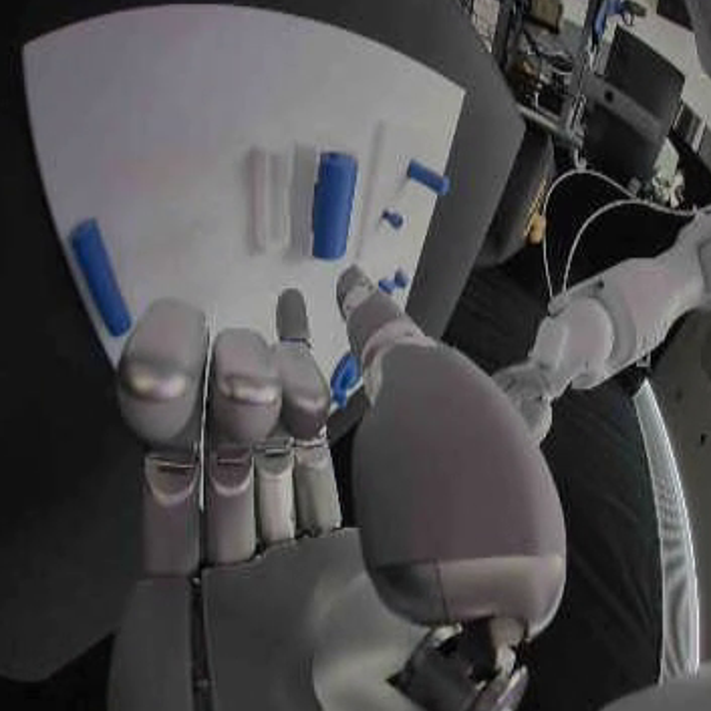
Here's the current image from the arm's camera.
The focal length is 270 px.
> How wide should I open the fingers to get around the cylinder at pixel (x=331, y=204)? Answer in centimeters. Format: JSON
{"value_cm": 2.7}
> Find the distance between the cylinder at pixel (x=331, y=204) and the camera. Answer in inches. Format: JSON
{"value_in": 6.7}
